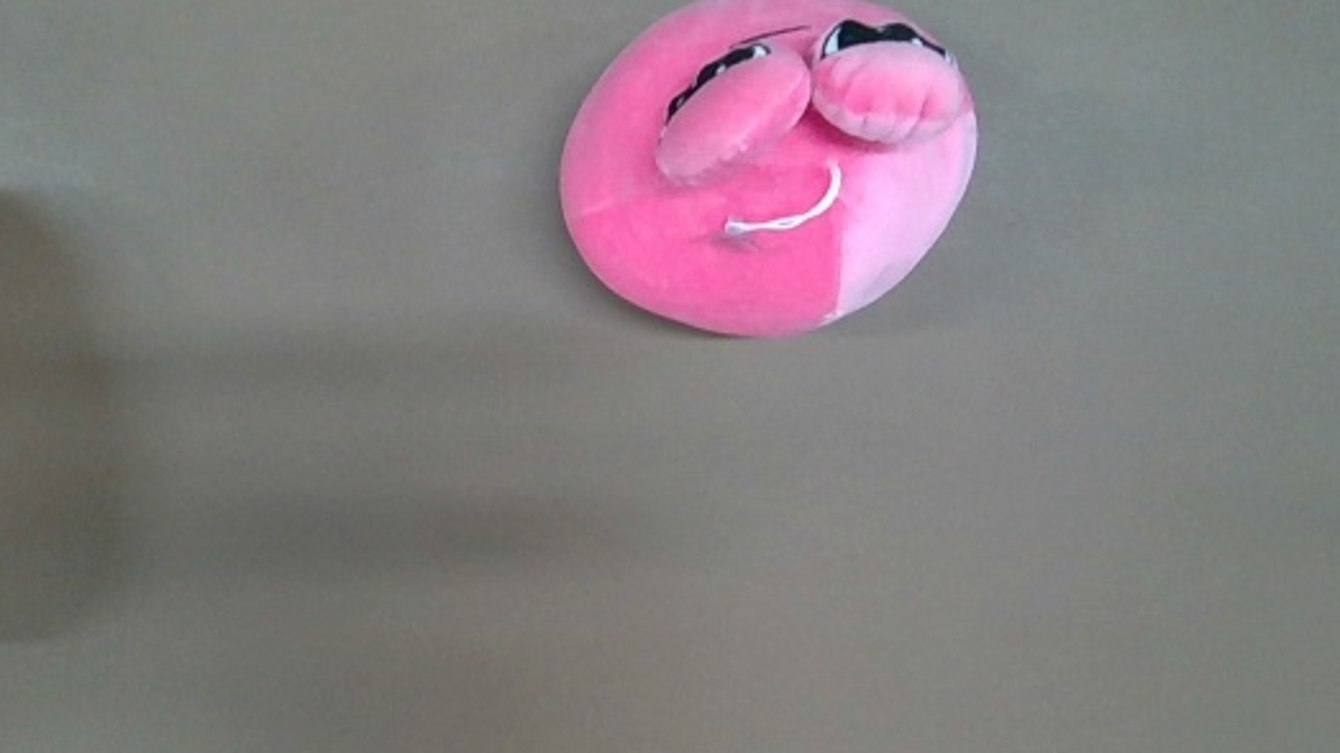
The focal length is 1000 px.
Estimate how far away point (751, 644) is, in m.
0.58
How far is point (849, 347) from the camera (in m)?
0.54
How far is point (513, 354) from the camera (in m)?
0.55
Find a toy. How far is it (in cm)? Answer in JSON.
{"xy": [767, 203], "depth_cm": 39.3}
